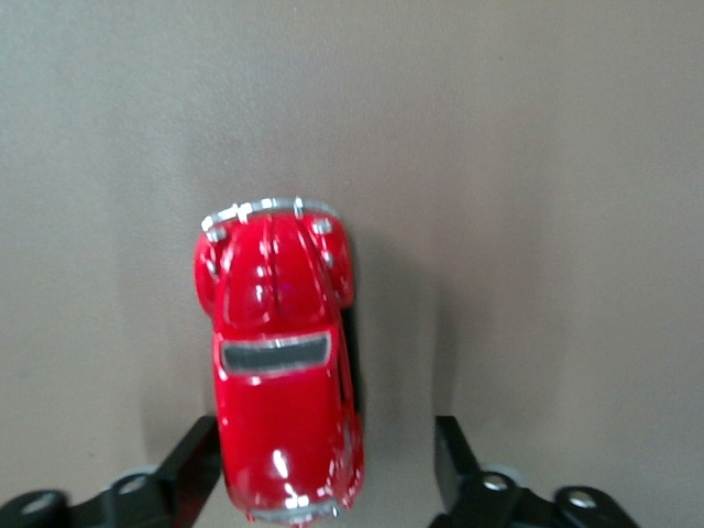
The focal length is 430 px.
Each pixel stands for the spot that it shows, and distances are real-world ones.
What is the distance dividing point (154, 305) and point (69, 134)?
0.06 meters

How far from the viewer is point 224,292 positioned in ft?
0.39

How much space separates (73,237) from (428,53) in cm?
12.2

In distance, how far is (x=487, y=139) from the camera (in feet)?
0.44

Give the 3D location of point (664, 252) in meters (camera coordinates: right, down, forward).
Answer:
(0.106, -0.006, 0.145)

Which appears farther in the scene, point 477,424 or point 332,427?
point 477,424

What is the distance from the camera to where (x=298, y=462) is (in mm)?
119

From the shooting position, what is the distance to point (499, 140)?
0.14 metres

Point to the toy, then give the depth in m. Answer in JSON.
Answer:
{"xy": [281, 375], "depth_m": 0.118}

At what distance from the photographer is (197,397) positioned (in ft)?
0.45

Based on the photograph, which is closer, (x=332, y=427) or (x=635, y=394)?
(x=332, y=427)

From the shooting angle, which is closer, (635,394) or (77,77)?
(77,77)

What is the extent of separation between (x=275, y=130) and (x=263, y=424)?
8.6 centimetres

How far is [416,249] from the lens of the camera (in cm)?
13.8

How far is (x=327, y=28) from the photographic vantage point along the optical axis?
0.13 metres

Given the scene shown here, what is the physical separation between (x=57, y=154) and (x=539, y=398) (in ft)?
0.57

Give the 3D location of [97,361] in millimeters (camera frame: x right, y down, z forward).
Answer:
(-81, 29, 133)

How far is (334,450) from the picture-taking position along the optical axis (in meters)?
0.12
